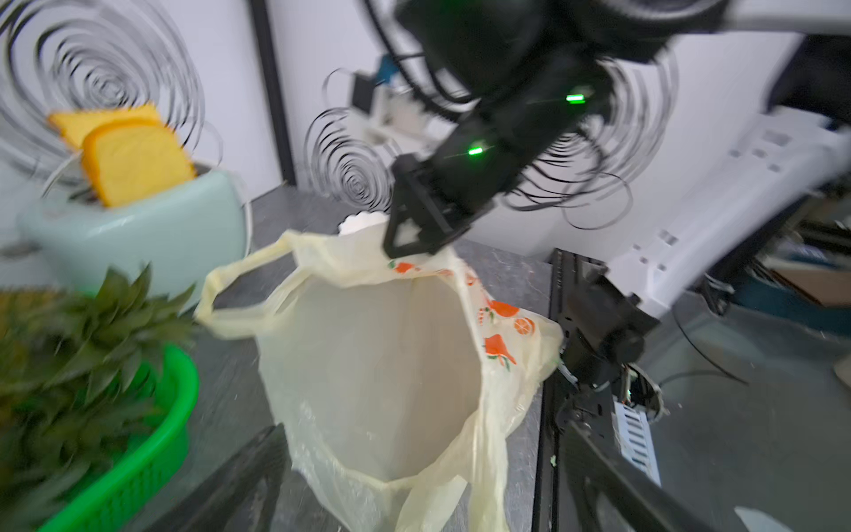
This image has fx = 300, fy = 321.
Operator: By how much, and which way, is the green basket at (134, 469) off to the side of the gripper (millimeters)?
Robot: 216 mm left
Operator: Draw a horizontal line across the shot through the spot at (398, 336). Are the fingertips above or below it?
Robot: below
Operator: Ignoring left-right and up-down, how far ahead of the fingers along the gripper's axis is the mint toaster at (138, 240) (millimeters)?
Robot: 274 mm
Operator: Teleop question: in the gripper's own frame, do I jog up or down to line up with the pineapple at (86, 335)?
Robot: down
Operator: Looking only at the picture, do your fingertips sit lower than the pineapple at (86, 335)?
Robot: yes
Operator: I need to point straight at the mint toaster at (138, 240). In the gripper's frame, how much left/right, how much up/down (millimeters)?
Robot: 344 mm left, then 45 mm down
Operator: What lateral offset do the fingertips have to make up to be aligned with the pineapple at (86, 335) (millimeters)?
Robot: 277 mm left
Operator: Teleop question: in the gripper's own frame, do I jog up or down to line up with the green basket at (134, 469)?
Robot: down
